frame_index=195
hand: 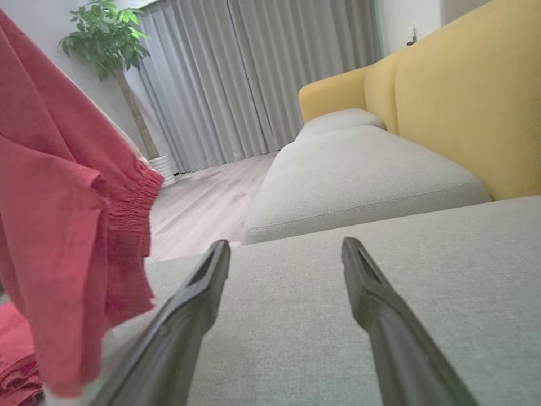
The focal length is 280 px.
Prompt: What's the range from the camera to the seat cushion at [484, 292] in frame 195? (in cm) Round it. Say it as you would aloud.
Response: twenty-two centimetres

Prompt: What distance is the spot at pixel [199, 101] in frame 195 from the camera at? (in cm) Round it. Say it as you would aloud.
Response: three hundred seventy-two centimetres

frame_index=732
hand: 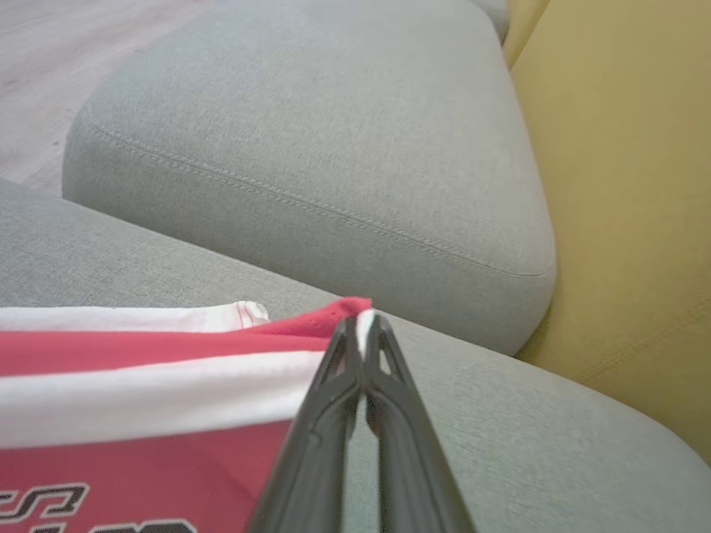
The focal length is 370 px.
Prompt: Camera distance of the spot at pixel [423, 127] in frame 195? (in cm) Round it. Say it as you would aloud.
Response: one hundred one centimetres

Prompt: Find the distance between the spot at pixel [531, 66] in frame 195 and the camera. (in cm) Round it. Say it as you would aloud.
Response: forty-three centimetres

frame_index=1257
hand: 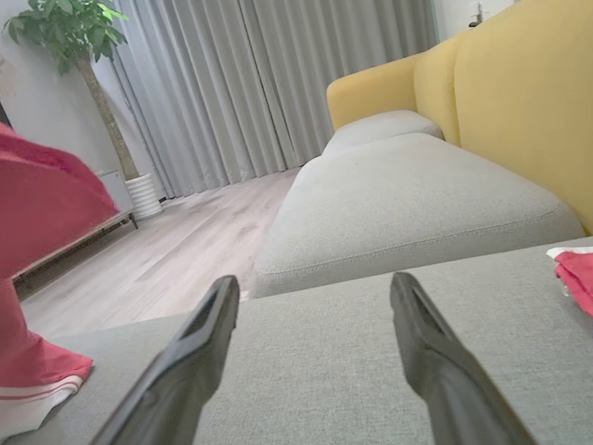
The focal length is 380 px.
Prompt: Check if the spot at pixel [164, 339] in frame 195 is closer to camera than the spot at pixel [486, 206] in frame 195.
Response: yes

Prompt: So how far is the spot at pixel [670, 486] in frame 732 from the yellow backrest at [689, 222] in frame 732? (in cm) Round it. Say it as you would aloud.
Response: twenty-two centimetres

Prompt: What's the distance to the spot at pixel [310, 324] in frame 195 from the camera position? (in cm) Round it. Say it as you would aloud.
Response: twenty-four centimetres

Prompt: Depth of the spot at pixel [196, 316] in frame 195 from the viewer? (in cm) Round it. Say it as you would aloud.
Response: seven centimetres

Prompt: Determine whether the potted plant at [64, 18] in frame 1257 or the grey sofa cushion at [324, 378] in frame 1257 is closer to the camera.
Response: the grey sofa cushion

